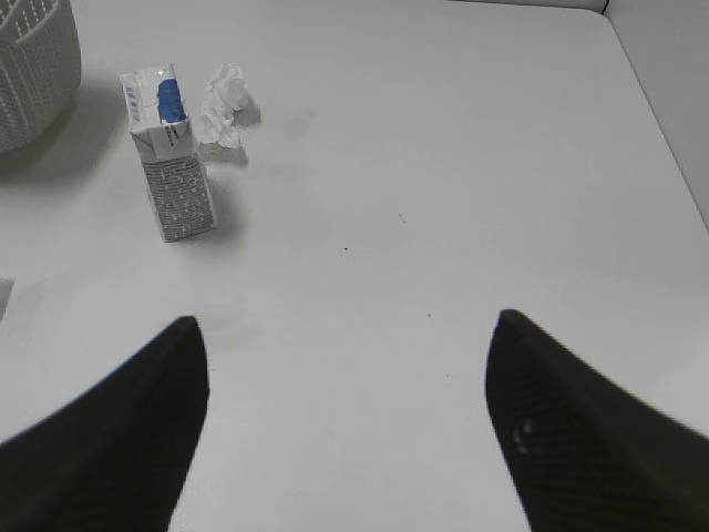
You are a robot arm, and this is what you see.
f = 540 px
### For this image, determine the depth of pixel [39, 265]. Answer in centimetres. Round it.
38 centimetres

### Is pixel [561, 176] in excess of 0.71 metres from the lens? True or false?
False

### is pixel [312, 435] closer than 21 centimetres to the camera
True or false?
False

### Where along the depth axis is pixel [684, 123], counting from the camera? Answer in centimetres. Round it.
47 centimetres

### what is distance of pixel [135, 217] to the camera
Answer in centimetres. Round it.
41 centimetres

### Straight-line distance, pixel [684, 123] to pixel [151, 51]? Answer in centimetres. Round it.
50 centimetres

